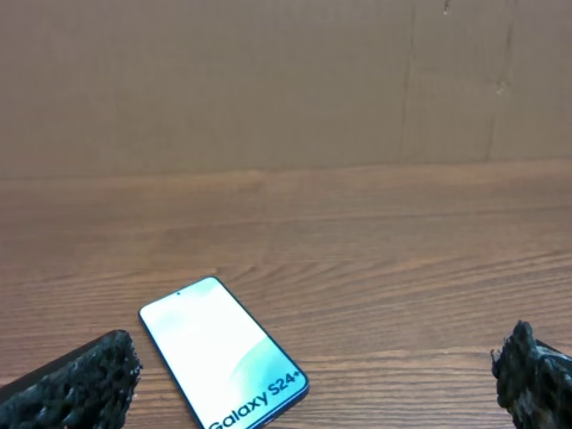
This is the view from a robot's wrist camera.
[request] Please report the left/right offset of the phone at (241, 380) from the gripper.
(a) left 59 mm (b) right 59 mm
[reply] a
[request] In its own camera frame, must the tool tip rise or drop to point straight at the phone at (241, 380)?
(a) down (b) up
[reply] a
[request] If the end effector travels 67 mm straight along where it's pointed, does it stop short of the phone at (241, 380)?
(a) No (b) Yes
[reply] b
